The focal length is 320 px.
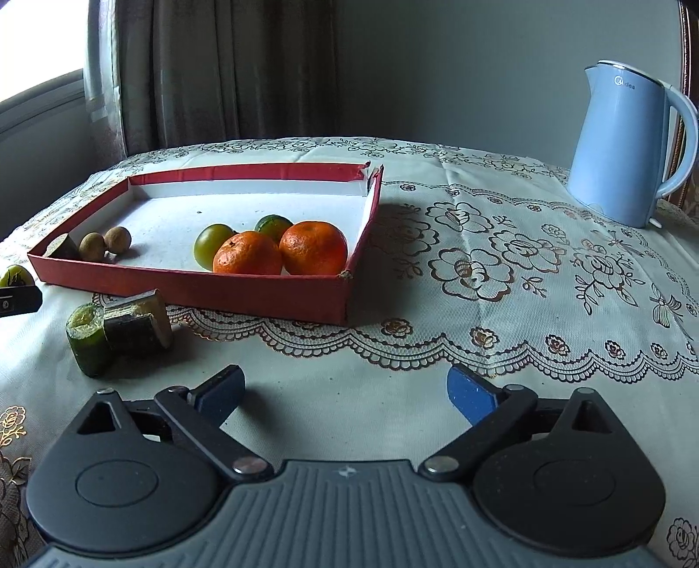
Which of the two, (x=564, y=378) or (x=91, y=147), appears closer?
(x=564, y=378)

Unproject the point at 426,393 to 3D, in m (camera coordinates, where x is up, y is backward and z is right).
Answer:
(-0.050, -0.151, 0.039)

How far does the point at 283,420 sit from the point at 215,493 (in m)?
0.096

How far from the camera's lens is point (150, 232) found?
27.9cm

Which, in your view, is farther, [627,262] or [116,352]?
[627,262]

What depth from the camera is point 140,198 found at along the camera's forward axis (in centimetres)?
35.0

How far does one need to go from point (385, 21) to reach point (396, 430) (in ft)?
4.175

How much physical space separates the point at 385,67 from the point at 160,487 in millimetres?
1272

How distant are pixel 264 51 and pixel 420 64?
523 mm

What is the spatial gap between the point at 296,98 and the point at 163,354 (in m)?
1.152

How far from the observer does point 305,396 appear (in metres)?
0.151

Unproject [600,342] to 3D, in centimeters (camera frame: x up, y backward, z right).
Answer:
(-3.5, -17.0, 17.1)

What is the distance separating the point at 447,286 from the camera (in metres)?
0.215

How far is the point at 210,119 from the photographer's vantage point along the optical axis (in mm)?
771

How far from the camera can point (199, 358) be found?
0.546 feet

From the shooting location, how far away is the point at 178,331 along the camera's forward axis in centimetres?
18.1

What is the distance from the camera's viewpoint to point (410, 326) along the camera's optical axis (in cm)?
18.5

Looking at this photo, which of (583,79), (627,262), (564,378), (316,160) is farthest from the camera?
(583,79)

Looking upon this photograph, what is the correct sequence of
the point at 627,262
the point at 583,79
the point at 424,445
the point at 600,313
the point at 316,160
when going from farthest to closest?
the point at 583,79 → the point at 316,160 → the point at 627,262 → the point at 600,313 → the point at 424,445

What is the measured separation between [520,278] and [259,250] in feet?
0.612

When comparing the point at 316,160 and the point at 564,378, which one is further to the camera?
the point at 316,160

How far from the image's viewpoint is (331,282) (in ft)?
0.551

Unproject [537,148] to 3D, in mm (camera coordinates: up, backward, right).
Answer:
(453, -843, 610)
